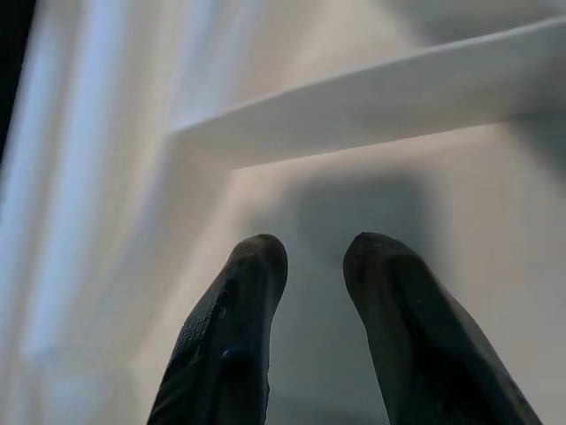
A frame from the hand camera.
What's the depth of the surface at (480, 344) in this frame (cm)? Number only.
6.0
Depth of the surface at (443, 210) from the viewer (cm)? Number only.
9.6
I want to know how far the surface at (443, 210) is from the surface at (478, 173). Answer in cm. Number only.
1.4
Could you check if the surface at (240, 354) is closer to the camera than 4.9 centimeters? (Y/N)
N
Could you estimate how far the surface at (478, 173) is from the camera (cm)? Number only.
9.6
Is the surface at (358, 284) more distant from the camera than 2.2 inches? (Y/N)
Y
